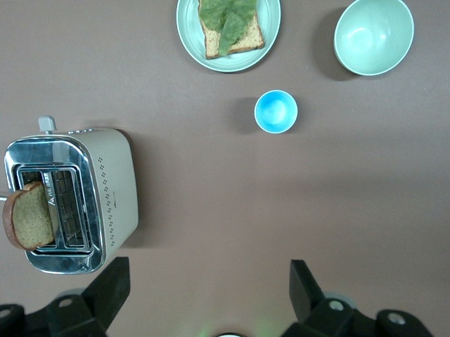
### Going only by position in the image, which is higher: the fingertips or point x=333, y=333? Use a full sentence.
In the image, the fingertips appear higher than point x=333, y=333.

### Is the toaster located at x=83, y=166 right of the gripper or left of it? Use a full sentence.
The toaster located at x=83, y=166 lies to the gripper's left.

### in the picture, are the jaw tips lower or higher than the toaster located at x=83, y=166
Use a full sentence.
The jaw tips are lower in the picture.

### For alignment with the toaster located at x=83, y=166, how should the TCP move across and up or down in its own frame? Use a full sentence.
The in-plane displacement from the gripper axis to the toaster located at x=83, y=166 amounts to 22.3 centimeters left and 4.6 centimeters up.

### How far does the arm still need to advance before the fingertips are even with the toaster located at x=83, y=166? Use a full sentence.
Projected onto the approach axis, the distance from the fingertips to the toaster located at x=83, y=166 comes to 27.9 centimeters.

